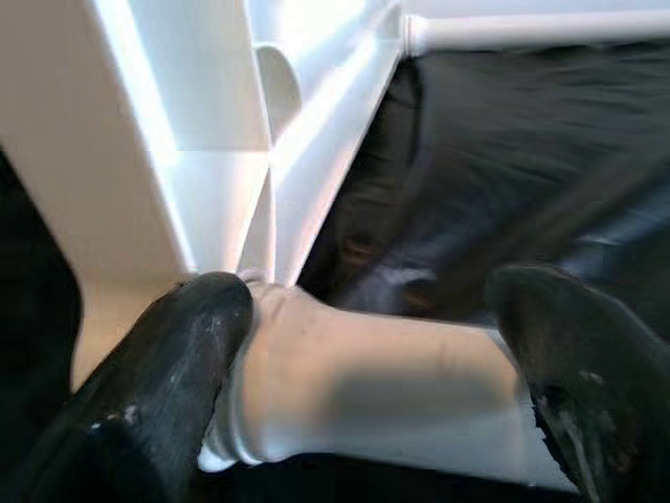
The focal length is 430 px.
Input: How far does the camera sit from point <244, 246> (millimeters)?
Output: 122mm
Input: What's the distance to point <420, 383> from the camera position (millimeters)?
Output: 89mm
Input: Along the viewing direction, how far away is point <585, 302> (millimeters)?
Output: 70mm
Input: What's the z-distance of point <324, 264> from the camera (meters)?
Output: 0.190m
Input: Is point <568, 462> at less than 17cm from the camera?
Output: yes
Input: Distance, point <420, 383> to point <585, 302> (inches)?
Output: 1.4in
